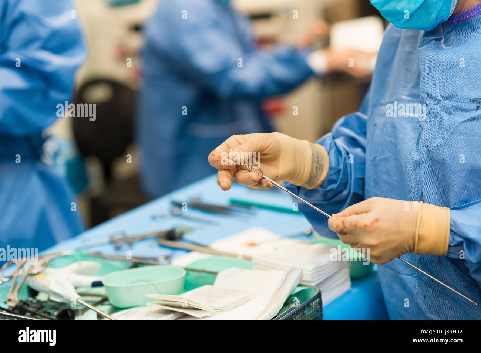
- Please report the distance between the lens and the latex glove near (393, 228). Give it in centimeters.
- 92.2 centimeters
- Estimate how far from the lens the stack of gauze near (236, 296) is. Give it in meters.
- 1.022 meters
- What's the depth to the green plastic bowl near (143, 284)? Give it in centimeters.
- 107.5 centimeters
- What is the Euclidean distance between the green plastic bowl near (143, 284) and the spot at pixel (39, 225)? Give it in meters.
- 0.575 meters
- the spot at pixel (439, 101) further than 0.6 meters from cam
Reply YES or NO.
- YES
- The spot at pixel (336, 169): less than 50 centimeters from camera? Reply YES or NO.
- NO
